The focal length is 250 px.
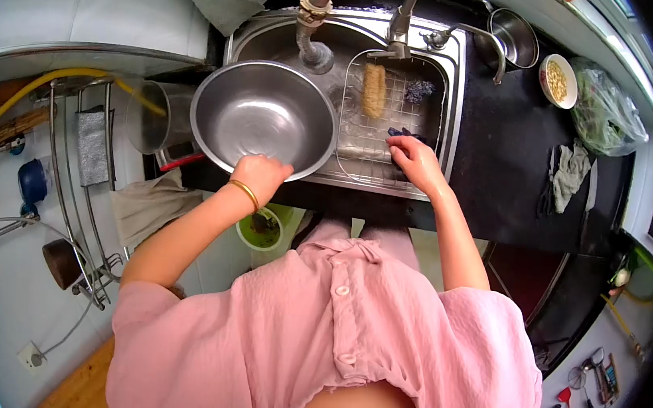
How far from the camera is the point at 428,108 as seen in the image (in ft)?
1.947

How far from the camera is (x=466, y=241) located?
1.140 feet

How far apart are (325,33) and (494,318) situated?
0.774 m

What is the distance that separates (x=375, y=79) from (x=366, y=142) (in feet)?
0.680

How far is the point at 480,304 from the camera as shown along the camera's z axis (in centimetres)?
21.8

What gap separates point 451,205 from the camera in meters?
0.371

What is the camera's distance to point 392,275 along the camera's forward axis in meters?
0.284

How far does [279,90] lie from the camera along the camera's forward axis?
0.508m

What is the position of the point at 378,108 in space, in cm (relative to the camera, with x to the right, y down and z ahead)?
(13.3, -23.9, 57.1)

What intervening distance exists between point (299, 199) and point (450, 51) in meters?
0.602

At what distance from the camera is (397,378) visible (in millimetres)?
145

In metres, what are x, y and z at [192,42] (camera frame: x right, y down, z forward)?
(-0.294, -0.365, 0.401)

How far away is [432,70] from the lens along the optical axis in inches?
20.92

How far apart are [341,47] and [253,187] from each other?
1.765 feet

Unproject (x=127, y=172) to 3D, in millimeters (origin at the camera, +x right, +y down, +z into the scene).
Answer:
(-571, -89, 530)

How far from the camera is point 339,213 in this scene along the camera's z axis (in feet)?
2.473
